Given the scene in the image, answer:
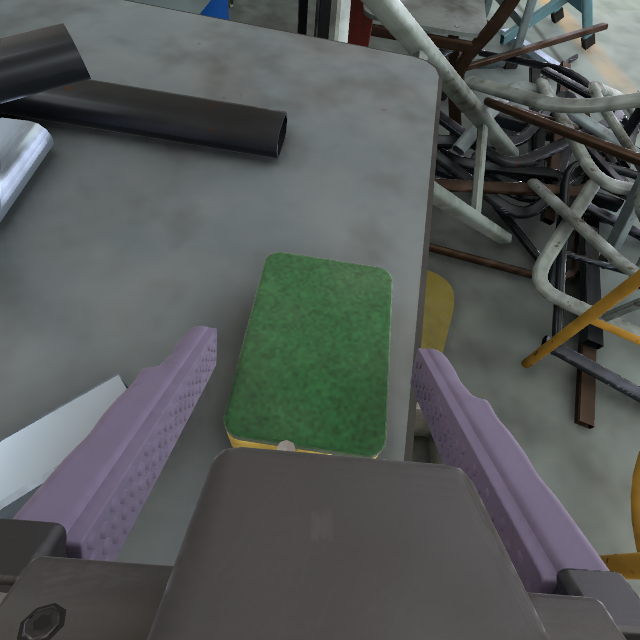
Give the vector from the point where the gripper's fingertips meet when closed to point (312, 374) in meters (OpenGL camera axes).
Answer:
(-0.002, -0.008, -0.004)

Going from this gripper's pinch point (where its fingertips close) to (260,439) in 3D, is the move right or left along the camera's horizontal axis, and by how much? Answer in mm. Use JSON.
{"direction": "left", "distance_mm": 21}

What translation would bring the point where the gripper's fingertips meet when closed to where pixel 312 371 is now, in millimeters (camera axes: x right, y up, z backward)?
(-2, -7, -4)

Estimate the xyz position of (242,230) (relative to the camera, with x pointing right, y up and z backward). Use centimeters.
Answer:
(-4.8, 5.6, -25.4)

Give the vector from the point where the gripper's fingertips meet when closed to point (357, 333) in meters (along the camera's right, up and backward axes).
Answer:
(0.018, 0.009, -0.016)

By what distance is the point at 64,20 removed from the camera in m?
0.370

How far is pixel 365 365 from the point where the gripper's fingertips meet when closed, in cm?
2.3

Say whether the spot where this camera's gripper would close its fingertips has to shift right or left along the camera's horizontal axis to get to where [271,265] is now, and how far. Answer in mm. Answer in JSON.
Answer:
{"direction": "left", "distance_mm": 22}

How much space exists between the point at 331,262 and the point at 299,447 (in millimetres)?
92

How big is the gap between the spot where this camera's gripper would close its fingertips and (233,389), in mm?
36

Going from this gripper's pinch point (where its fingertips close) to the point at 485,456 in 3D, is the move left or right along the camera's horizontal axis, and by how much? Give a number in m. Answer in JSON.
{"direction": "right", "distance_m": 0.044}

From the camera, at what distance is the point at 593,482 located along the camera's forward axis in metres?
0.911

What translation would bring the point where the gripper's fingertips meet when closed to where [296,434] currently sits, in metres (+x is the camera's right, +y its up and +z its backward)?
(-0.007, -0.029, 0.010)

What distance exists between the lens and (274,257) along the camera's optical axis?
0.203 m

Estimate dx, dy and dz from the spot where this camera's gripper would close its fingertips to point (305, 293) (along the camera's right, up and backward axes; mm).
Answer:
(-5, 27, -25)

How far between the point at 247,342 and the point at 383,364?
60mm

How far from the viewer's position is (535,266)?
1076 mm

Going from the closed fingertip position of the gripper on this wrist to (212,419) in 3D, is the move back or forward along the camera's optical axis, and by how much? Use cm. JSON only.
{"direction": "forward", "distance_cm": 2.2}

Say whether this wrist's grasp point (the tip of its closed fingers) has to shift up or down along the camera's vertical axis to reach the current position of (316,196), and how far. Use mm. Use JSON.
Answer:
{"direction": "up", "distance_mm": 98}
